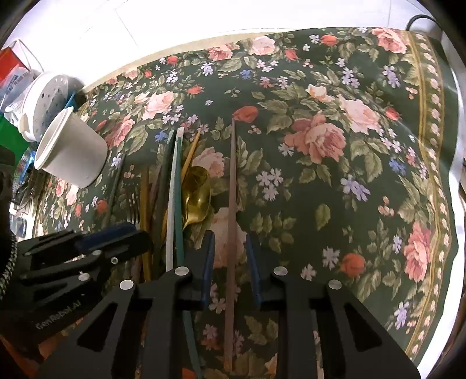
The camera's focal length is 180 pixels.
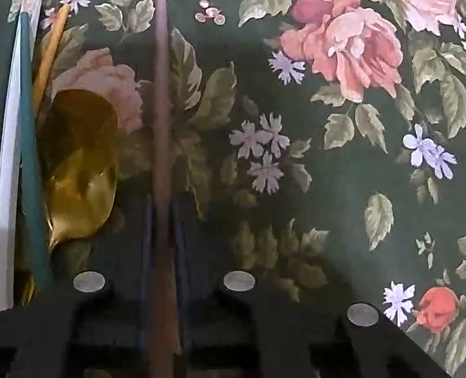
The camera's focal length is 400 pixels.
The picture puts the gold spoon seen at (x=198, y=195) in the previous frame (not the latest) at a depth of 15 centimetres.
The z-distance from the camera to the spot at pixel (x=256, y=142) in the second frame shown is 14 centimetres.
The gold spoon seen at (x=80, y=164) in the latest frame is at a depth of 12 centimetres.
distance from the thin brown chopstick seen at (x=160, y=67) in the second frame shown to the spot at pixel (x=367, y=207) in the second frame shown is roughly 9 centimetres
